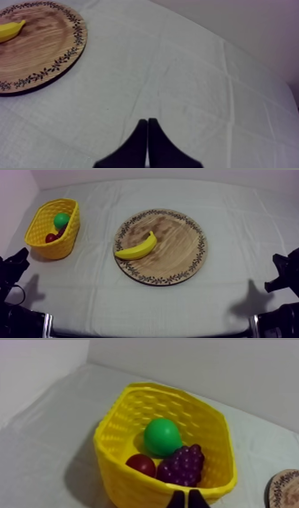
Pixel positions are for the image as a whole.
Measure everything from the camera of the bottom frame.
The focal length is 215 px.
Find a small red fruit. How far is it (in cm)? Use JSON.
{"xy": [141, 464], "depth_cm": 30.6}
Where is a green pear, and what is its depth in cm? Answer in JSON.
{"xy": [162, 437], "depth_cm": 35.9}
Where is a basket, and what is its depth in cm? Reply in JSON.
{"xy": [134, 489], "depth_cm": 23.2}
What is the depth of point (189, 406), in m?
0.40
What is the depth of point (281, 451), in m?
0.54
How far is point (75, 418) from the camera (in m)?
0.43
